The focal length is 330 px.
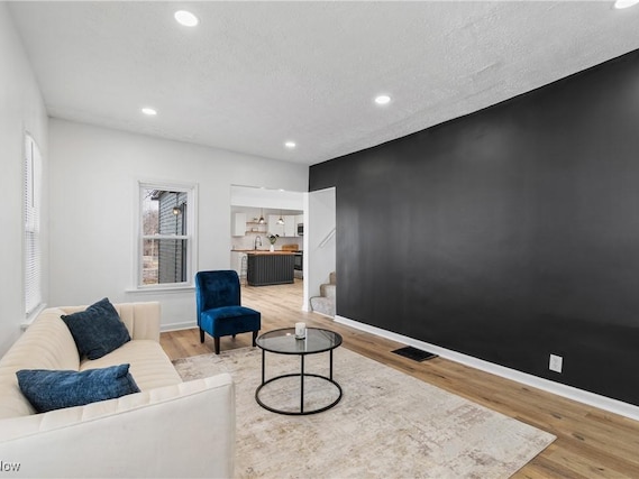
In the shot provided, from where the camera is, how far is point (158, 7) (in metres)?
1.99

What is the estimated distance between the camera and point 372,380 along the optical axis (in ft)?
10.1

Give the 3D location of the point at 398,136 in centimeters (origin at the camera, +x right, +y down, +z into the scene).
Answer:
(106, -139, 441)

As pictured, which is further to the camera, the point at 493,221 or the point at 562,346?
the point at 493,221

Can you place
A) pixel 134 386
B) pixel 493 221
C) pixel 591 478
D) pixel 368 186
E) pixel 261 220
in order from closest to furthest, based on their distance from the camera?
pixel 134 386 → pixel 591 478 → pixel 493 221 → pixel 368 186 → pixel 261 220

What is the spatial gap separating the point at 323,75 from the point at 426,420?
287cm

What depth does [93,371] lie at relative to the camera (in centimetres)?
128

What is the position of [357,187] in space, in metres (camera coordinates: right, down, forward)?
(0.60, -0.81, 5.13)

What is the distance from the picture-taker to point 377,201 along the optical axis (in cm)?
477

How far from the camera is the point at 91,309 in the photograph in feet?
8.65

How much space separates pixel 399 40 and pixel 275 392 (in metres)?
2.95

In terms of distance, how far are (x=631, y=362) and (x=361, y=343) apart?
2.59m

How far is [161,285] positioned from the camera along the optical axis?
4.64 meters

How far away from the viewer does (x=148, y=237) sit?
456cm

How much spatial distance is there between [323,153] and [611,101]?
11.5ft

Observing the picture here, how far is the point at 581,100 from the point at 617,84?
23cm

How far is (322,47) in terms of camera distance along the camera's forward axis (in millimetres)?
2401

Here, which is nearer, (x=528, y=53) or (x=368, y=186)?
(x=528, y=53)

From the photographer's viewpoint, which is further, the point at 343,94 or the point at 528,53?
the point at 343,94

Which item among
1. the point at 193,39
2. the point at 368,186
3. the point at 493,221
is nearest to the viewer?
the point at 193,39

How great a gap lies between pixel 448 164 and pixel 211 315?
326 centimetres

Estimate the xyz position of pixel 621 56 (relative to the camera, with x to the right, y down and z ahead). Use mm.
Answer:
(2314, -1403, 2523)

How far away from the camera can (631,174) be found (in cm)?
251
